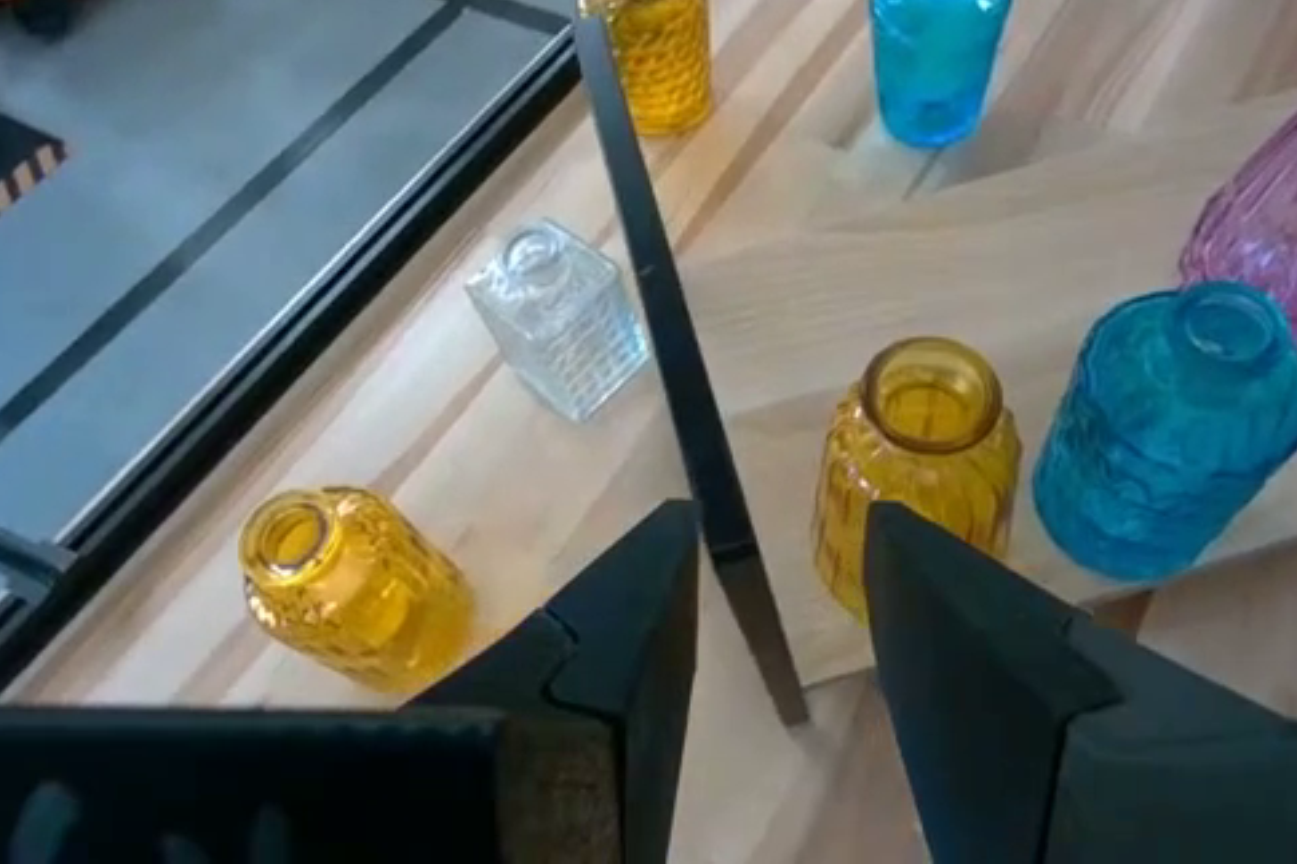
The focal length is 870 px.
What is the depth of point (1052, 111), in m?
0.486
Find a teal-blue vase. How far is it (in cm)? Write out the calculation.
Position in the image: (1186, 407)
Edges: (1083, 349), (1247, 498)
Apparent size = √((1247 − 1083)² + (498 − 349)²) = 222 px
True size ≈ 6.1 cm
Depth = focal length × true size / apparent size = 870 × 6.1 / 222 = 23.9 cm
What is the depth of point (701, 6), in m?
0.473
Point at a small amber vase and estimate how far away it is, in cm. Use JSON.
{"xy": [926, 450], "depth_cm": 21.7}
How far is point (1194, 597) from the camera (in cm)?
33.7
